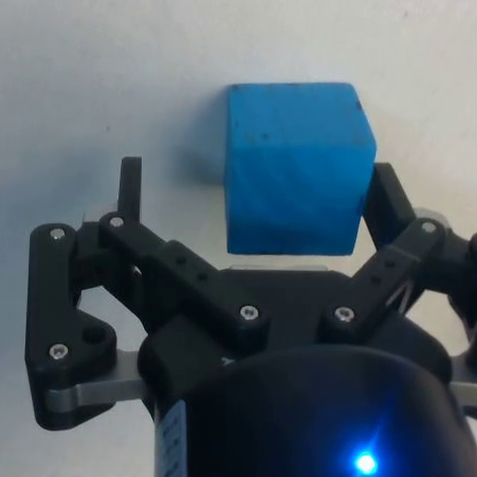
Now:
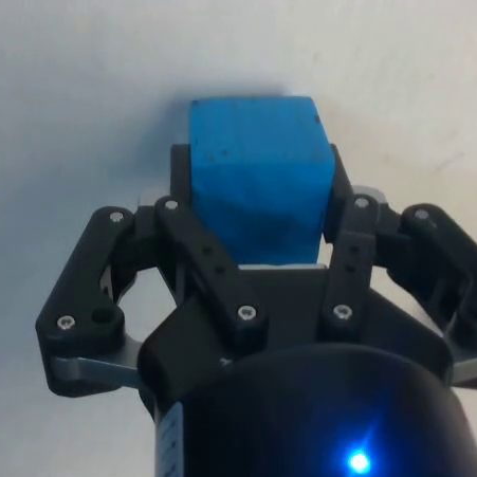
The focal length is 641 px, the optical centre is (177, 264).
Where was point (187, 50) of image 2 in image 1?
out of view
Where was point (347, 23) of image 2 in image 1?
out of view
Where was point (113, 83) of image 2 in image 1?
[178, 28]
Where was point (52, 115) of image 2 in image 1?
[105, 63]
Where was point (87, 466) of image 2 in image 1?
[98, 461]
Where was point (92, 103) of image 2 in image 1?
[152, 50]
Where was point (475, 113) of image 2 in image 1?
out of view
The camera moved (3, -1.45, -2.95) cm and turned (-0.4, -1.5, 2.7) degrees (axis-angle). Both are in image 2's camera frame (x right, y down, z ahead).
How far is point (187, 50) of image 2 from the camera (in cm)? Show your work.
Match in image 1: out of view, so can't triangulate
Estimated depth: about 26.7 cm
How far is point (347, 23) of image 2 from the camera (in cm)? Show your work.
Match in image 1: out of view, so can't triangulate
Estimated depth: about 25.8 cm
